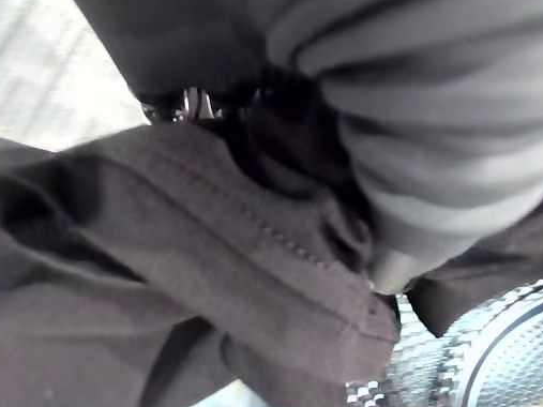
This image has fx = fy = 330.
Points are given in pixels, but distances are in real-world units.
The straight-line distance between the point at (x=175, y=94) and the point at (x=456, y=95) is 0.069 meters.
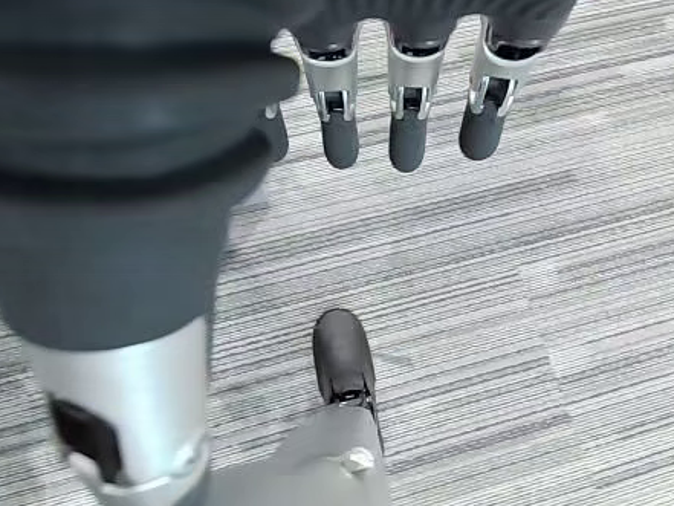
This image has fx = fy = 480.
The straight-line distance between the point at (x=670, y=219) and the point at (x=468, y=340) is 0.308 meters.
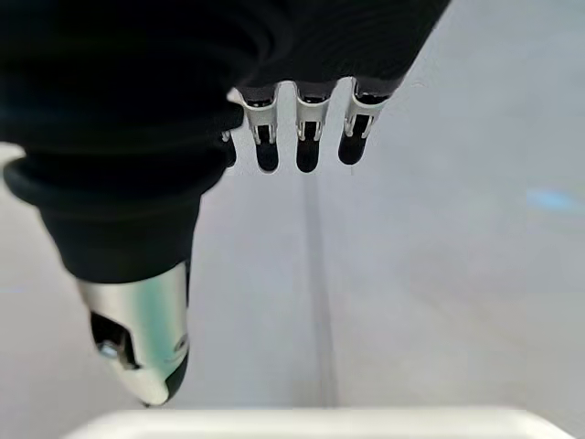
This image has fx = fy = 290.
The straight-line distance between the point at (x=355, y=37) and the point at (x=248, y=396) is 0.636 meters.
